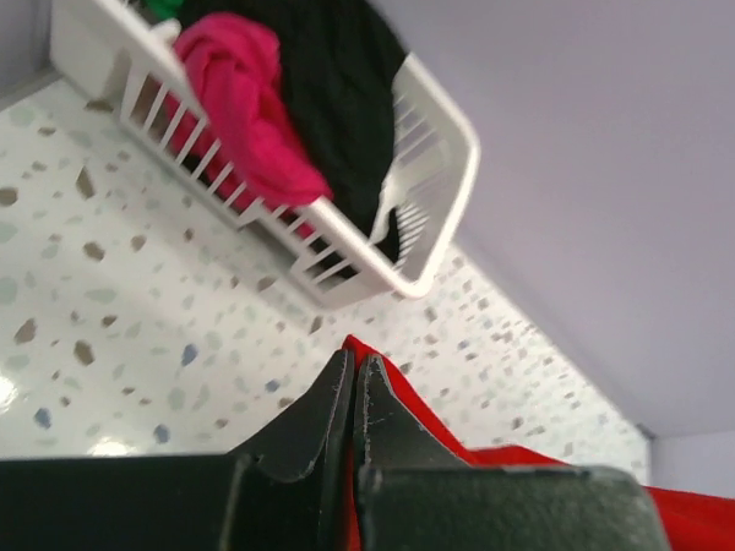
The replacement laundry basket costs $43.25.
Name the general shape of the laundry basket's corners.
rounded

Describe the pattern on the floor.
scattered speckles, like terrazzo

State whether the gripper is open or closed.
closed

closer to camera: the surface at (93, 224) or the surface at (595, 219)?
the surface at (93, 224)

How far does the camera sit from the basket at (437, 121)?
25.0 in

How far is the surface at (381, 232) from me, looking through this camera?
22.3 in

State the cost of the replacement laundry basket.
$43.25

